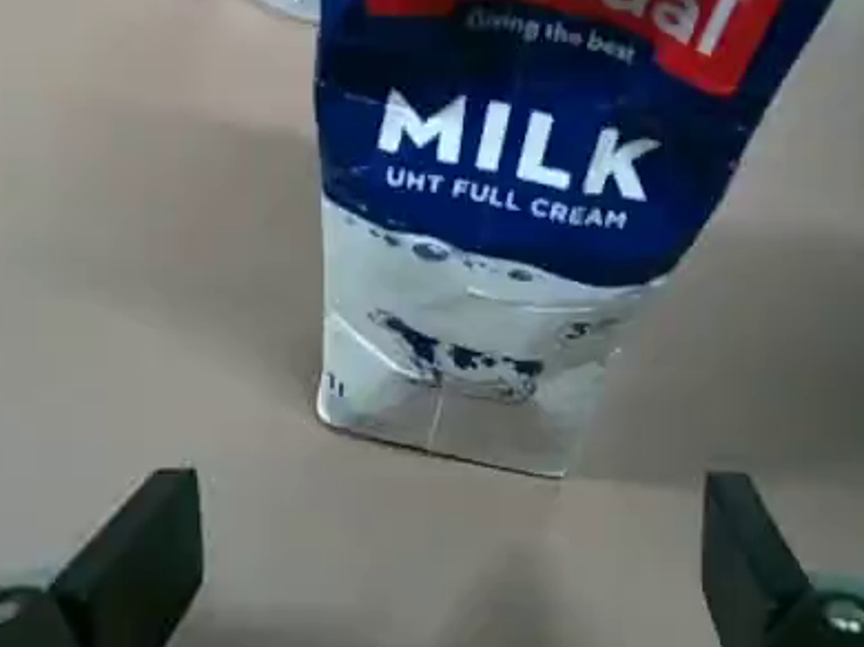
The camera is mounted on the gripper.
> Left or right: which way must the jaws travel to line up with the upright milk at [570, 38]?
Right.
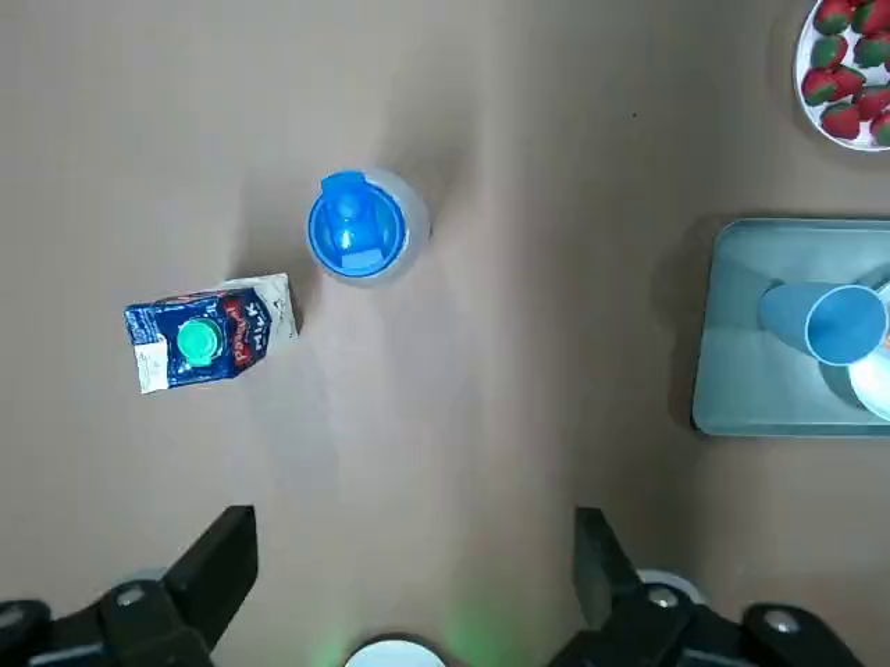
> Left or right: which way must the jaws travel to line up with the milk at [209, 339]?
Left.
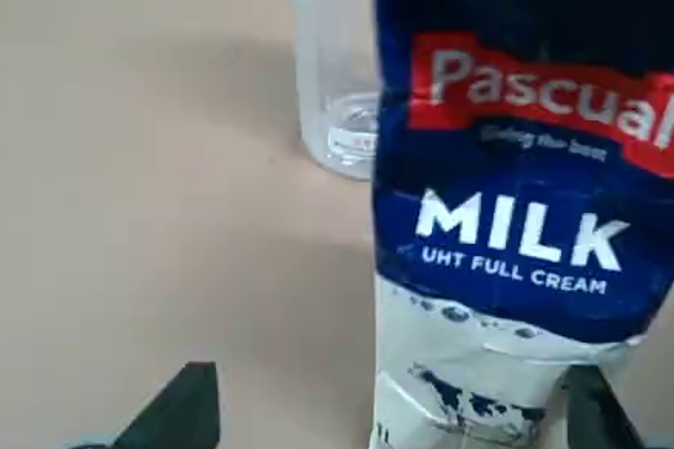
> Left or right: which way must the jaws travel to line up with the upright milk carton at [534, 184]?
Right.
